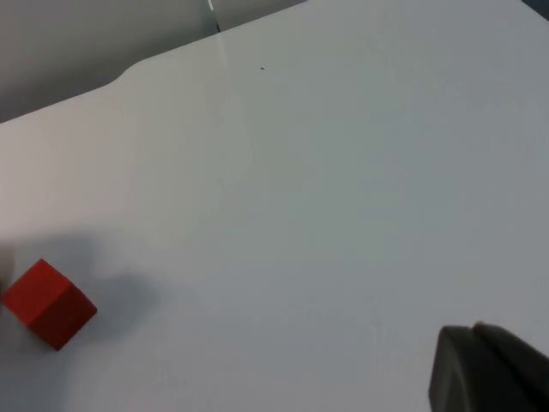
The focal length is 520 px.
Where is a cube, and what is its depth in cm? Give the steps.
Pixel: (47, 305)
Endpoints: (20, 277), (77, 332)
Size in pixels = sqrt((77 - 20)**2 + (332 - 277)**2) = 79 px
True size ~ 6.9 cm
Depth = focal length * true size / size in pixels = 520 * 6.9 / 79 = 45.4 cm
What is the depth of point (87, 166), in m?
0.625
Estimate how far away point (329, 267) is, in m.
0.464
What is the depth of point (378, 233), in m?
0.475
